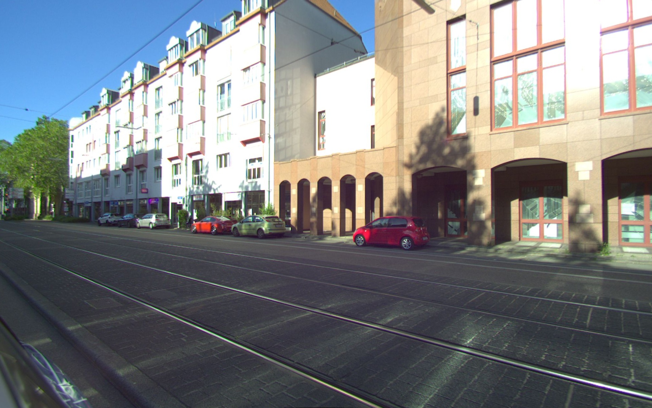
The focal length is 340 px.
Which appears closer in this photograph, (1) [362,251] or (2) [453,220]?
(1) [362,251]

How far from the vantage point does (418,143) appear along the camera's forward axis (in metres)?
16.8

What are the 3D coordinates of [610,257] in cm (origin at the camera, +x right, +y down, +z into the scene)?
(956, 176, 1121)

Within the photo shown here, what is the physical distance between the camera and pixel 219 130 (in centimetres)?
2935

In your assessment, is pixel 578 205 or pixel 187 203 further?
pixel 187 203

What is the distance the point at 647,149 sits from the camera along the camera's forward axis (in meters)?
13.0

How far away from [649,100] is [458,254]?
8.22 meters

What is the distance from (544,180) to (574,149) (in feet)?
11.9

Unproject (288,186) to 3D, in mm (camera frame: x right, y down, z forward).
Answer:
(-2436, -1217, 25180)

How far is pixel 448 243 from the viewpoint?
15226mm

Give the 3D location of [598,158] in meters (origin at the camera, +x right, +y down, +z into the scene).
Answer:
(10.05, -1.56, 12.28)

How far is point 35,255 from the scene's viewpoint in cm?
934

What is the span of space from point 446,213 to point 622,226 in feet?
24.4

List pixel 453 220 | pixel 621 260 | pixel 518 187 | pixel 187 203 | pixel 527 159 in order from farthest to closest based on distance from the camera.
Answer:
pixel 187 203
pixel 453 220
pixel 518 187
pixel 527 159
pixel 621 260

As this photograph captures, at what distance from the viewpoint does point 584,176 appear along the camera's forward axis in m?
12.5

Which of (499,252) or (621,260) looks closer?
(621,260)

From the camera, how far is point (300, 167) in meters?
22.3

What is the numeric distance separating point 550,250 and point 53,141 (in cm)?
7452

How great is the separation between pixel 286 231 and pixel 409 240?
1040 cm

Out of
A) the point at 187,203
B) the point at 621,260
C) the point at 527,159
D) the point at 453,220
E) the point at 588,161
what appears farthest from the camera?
the point at 187,203

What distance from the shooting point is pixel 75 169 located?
58.5m

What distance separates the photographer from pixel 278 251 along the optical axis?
35.6 ft

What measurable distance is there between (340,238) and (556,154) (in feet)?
34.1
